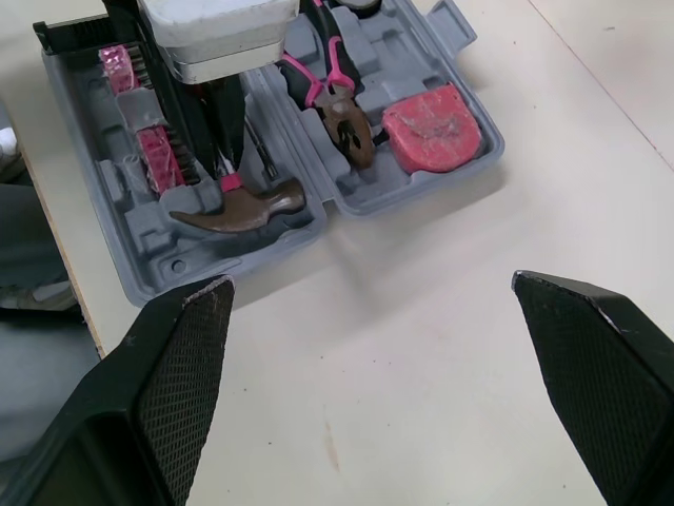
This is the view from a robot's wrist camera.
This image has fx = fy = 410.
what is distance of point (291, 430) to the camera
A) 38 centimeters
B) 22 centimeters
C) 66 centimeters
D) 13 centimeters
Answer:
B
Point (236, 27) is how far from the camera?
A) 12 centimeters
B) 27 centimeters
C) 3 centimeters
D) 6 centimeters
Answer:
A
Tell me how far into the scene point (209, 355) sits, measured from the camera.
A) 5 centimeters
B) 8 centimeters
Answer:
B
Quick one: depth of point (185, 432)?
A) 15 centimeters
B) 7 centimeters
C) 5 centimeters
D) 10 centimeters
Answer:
B
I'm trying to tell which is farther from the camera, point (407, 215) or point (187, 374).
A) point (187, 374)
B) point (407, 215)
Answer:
B
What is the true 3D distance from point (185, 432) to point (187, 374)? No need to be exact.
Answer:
1 centimeter.
